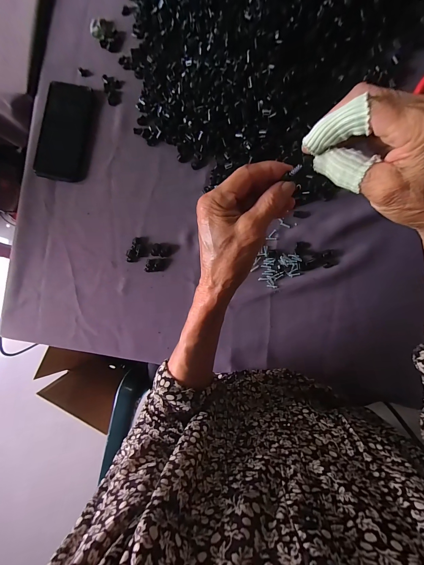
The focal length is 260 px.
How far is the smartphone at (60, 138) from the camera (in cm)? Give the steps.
Edge pixels: (75, 84), (57, 181)
True size across the line of sight ~ 16.8 cm
Apparent size = sqrt((75 - 57)**2 + (181 - 84)**2) = 99 px
Distance = focal length * true size / apparent size = 260 * 16.8 / 99 = 44.1 cm
